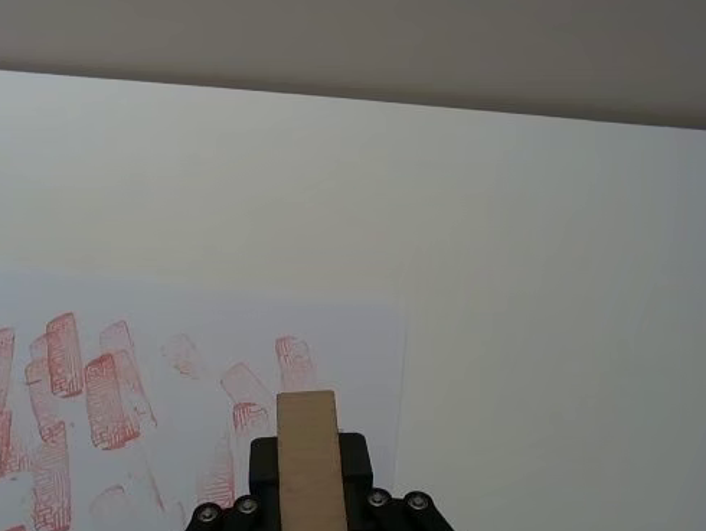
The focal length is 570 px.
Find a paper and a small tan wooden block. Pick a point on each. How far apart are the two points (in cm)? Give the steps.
Paper: at (33, 443), depth ~ 18.5 cm
Small tan wooden block: at (313, 511), depth ~ 15.3 cm
Difference across the image ~ 9.1 cm
Depth difference = 18.5 - 15.3 = 3.2 cm
Total distance = sqrt(difference across the image**2 + depth difference**2) = sqrt(9.1**2 + 3.2**2) = 9.6 cm
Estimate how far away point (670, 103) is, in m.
0.264
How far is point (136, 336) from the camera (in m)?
0.203
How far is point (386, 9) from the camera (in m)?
0.266
